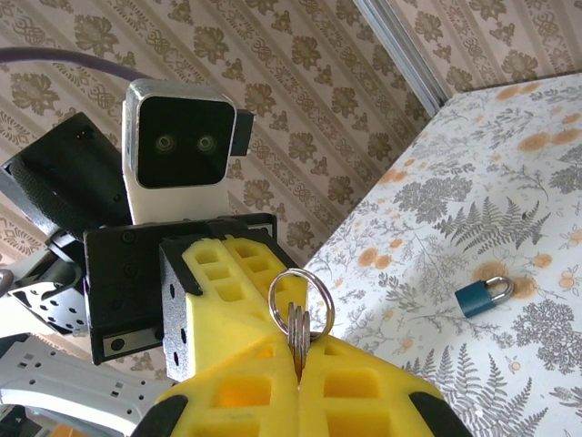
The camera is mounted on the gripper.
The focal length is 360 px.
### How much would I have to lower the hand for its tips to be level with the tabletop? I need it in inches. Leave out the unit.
12

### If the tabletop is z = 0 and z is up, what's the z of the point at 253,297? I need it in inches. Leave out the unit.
12

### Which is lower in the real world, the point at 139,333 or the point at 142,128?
point at 139,333

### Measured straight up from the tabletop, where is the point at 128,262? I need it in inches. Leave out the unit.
13

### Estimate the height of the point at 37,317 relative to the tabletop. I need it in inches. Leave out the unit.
14

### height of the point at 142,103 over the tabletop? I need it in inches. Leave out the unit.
15

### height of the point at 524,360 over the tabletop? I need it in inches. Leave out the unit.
0

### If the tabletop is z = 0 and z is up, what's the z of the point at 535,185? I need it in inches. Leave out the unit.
0

